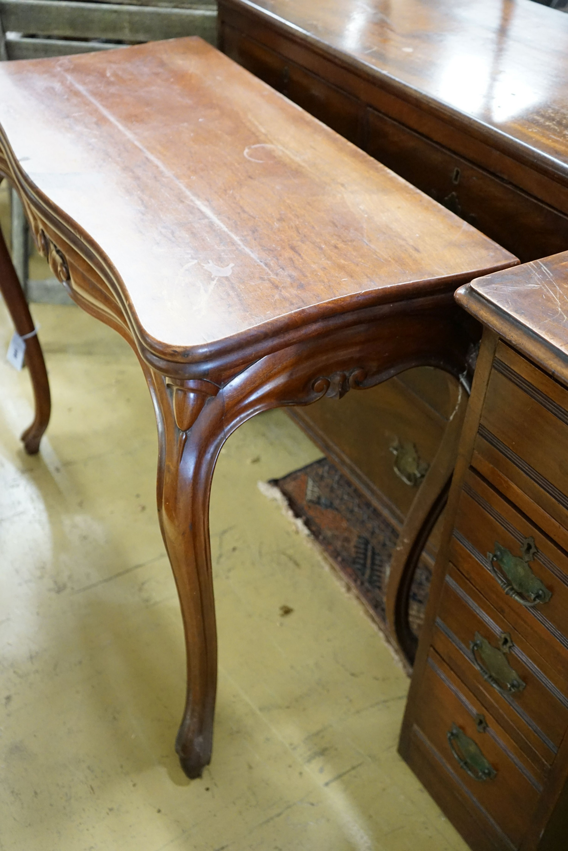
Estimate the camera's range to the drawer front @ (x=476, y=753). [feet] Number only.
5.4

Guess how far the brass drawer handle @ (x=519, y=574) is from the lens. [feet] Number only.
4.8

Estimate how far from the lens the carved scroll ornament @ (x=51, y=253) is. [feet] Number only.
5.7

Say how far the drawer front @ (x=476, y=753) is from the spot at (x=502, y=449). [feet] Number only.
1.6

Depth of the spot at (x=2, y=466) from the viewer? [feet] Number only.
7.7

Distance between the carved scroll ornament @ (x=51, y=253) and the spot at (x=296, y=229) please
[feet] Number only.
1.3

